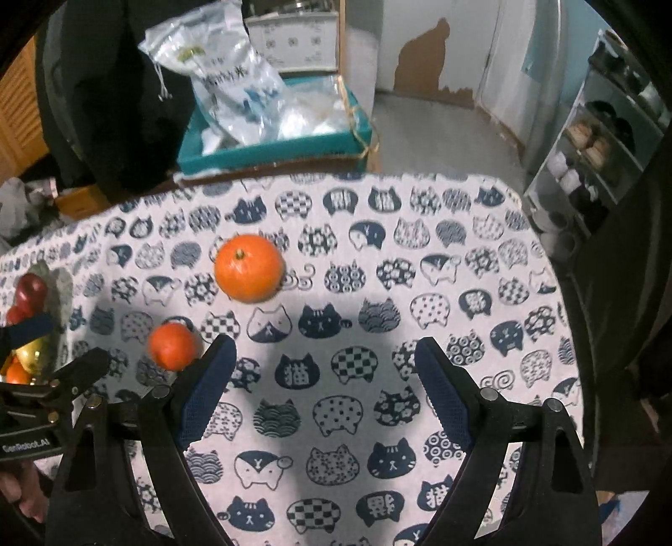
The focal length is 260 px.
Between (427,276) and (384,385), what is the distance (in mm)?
119

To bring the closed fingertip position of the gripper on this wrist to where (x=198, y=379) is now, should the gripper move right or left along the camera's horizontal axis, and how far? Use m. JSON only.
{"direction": "left", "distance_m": 0.046}

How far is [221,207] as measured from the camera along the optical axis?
280 mm

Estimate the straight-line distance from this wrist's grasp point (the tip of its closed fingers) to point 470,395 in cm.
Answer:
7.6

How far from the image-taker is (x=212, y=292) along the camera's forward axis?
248 millimetres

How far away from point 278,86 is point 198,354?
542 mm

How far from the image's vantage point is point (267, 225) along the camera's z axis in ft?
0.914

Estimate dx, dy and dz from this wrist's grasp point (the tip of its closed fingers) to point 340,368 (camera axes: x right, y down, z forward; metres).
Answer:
(0.012, 0.048, 0.086)

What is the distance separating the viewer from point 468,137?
3.486ft

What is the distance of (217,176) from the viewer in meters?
0.416

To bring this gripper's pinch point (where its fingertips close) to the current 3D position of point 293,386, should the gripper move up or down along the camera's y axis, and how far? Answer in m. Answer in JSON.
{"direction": "down", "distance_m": 0.062}

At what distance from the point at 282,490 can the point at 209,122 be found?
0.574 m

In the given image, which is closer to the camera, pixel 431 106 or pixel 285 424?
pixel 285 424

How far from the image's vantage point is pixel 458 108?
1.236 meters

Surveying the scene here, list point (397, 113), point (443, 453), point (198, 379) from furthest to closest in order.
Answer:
point (397, 113) → point (443, 453) → point (198, 379)

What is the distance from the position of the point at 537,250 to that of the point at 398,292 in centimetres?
19.2

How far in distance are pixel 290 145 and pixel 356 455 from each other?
429 millimetres

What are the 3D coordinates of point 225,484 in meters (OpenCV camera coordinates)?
(-0.082, 0.177, 0.149)

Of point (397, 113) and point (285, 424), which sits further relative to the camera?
point (397, 113)

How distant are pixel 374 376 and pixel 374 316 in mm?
56

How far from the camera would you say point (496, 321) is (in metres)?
0.218

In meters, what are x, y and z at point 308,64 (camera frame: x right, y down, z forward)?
(-0.041, -0.517, 0.495)

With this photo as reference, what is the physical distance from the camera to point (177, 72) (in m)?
0.297

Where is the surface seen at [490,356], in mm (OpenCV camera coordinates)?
(159, 81, 203)

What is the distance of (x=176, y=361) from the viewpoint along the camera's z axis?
183 millimetres

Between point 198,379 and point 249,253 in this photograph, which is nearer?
point 198,379

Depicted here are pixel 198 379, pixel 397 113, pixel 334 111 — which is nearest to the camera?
pixel 198 379
